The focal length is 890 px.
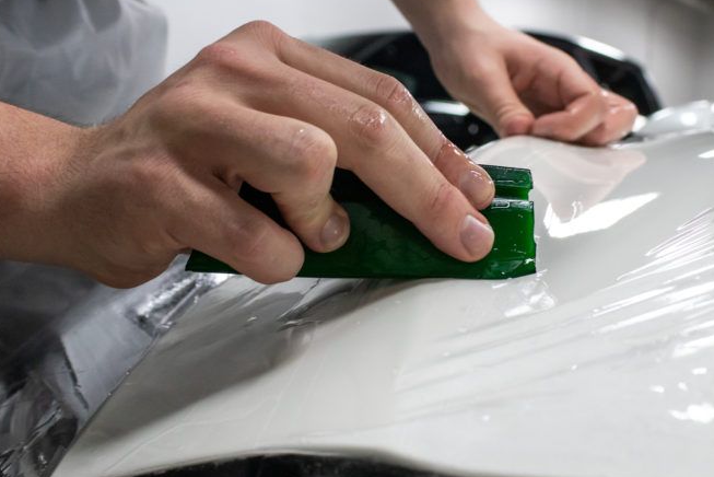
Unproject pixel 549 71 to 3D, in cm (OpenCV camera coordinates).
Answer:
(22, -19, 101)

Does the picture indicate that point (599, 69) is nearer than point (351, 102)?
No

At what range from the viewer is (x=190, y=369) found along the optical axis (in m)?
0.51

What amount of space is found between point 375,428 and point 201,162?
165 mm

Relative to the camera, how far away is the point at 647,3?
11.8 metres

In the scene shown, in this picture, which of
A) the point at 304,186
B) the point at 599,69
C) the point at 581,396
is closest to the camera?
the point at 581,396

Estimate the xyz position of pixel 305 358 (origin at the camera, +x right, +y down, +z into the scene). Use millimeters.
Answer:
(-26, 62, 470)

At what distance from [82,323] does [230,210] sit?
325 mm

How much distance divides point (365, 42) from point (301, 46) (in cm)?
252

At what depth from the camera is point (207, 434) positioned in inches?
16.9

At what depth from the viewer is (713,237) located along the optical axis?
1.76ft

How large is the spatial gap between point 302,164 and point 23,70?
59 centimetres

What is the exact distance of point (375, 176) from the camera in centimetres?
48

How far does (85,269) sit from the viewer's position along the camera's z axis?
0.51m

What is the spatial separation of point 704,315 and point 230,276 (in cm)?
41

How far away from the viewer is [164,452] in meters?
0.43

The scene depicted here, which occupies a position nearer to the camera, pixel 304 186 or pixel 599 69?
pixel 304 186

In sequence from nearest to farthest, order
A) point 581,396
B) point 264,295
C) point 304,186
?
point 581,396 < point 304,186 < point 264,295

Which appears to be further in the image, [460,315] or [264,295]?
[264,295]

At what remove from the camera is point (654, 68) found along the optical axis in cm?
1189

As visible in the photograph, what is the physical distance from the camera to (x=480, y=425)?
0.38 meters

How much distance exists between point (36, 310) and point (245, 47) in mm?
562

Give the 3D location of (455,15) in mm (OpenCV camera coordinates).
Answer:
(116, -263, 1038)
